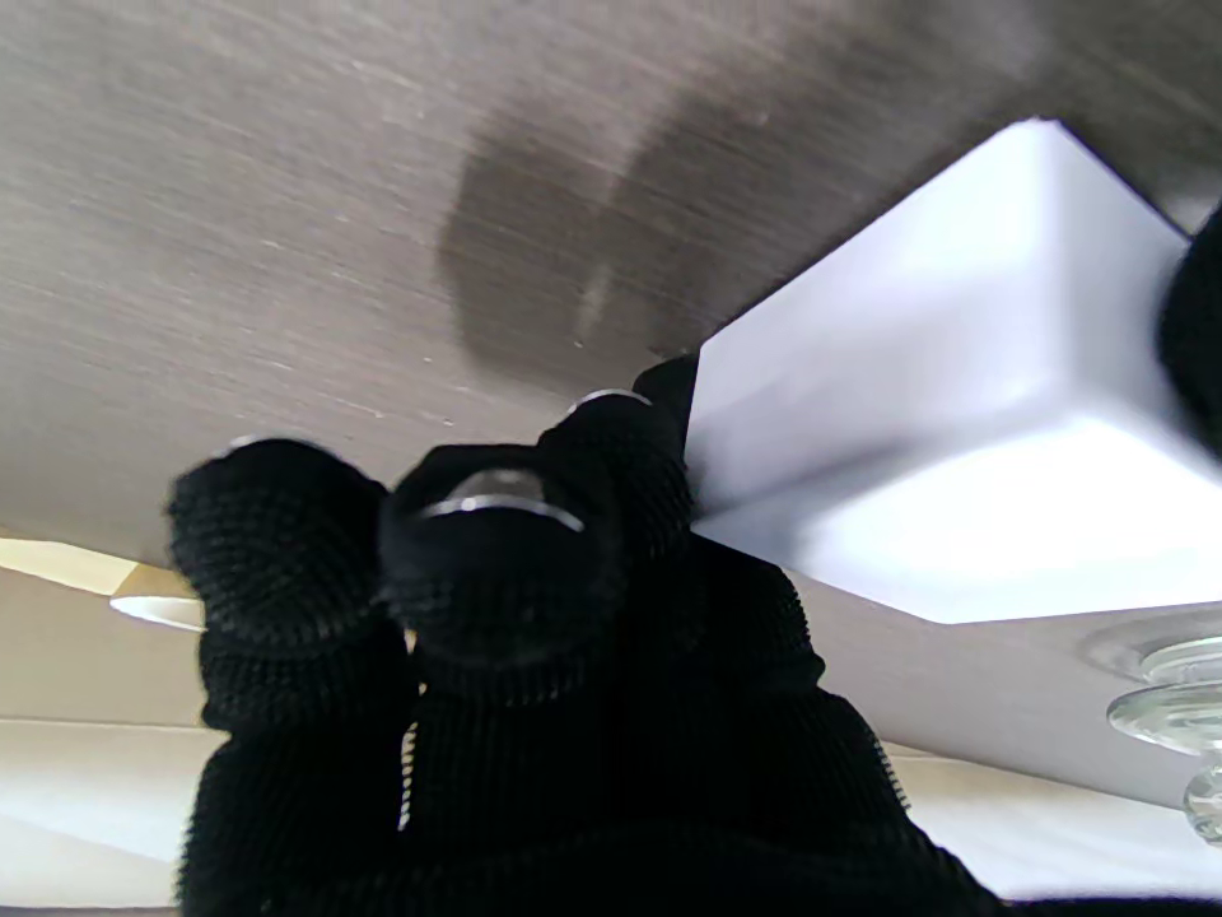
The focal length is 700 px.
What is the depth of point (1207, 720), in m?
0.182
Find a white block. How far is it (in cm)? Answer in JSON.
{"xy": [946, 456], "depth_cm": 6.6}
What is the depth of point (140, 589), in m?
0.345
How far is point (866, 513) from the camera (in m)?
0.081
